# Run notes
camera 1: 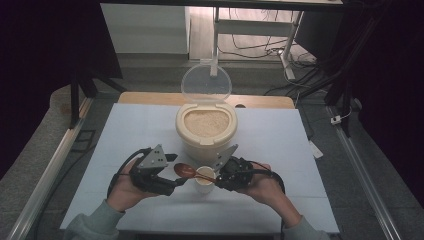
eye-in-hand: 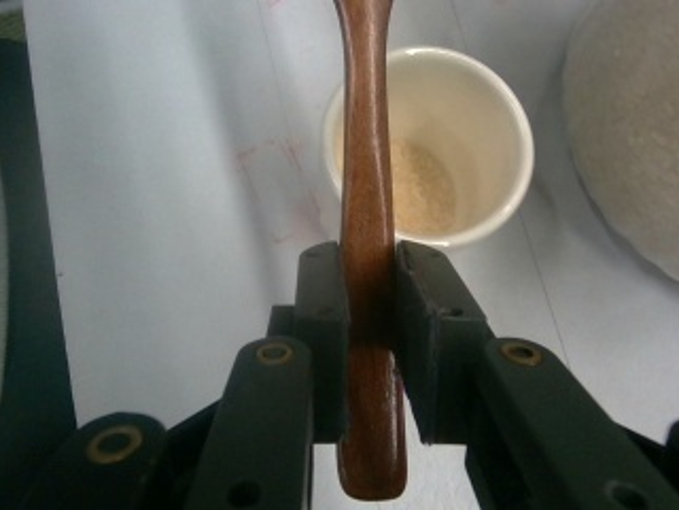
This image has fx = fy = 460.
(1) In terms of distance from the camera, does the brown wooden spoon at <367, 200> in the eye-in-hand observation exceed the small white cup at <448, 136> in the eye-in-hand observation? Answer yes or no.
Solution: no
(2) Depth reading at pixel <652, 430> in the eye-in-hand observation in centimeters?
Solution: 19.3
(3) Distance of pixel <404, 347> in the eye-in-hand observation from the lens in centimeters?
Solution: 8.7
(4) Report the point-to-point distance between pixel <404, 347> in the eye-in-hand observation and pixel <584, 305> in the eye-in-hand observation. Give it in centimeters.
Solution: 14.7
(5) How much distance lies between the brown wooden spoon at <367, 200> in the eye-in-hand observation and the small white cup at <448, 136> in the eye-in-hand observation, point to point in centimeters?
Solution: 9.6
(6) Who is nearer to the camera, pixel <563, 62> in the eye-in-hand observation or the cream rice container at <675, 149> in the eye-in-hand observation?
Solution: cream rice container at <675, 149> in the eye-in-hand observation
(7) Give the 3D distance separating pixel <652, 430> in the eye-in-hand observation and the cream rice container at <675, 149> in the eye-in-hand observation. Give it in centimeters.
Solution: 12.0
